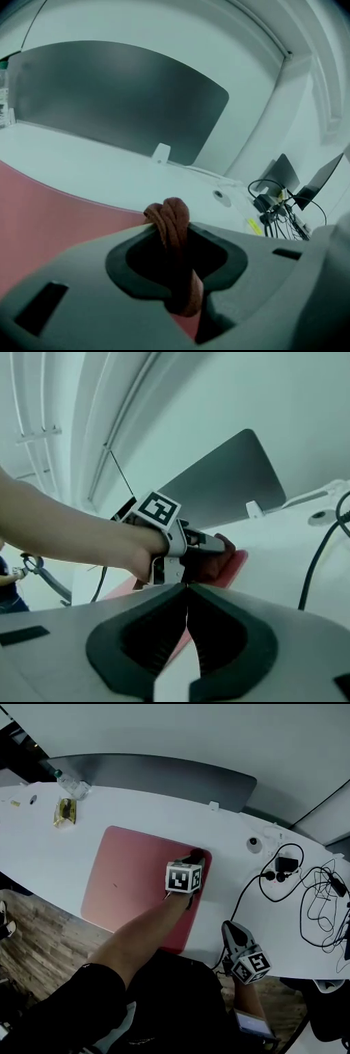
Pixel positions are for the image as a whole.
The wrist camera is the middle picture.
Operator: Could you tell me how far apart the cloth near 223,559 and the surface at 289,600 really are? Report lengths in inches. Reply in plain English.
Robot: Close to 6.2 in.
Operator: What's the camera-distance offset of the surface at 120,475 beyond the cloth near 223,559? Report lengths in inches. Reply in plain English.
Robot: The surface at 120,475 is 49.1 in farther back.
Operator: How far is the surface at 156,411 beyond the surface at 280,543 as seen from the camera? Report lengths in inches. Reply in plain English.
Robot: 21.8 in behind.
Operator: The surface at 252,482: less than 30 in from camera? Answer yes or no.
Robot: Yes.
Operator: distance from camera to the surface at 108,501? Report lengths in inches. Reply in plain English.
Robot: Looks like 86.0 in.
